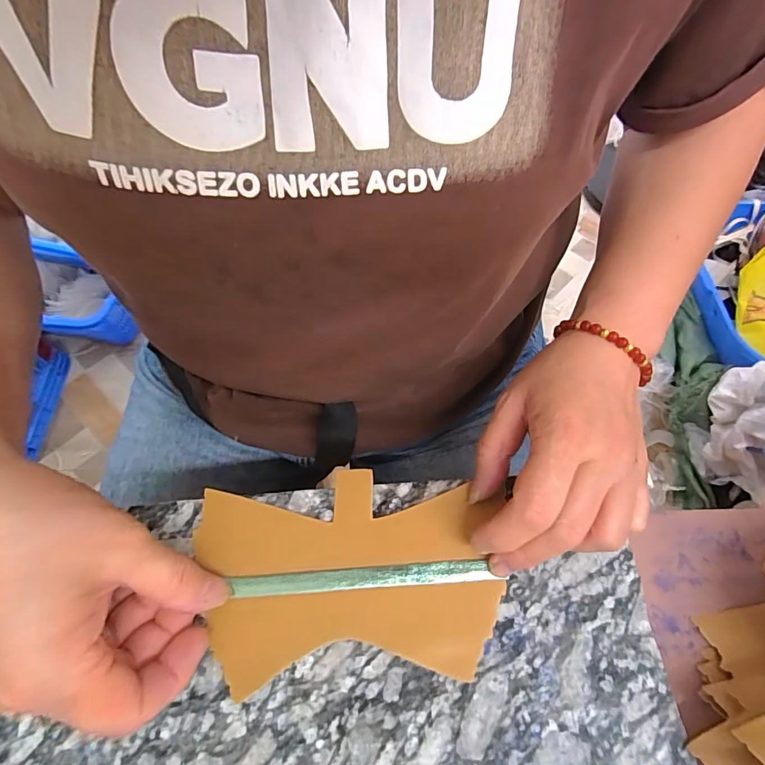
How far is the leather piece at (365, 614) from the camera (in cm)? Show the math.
Endpoints: (206, 614), (497, 614)
Real size ~ 15.1 cm
Size in pixels = 497 - 206 = 291 px
Focal length ~ 450 px
Distance = focal length * real size / size in pixels = 450 * 15.1 / 291 = 23.4 cm
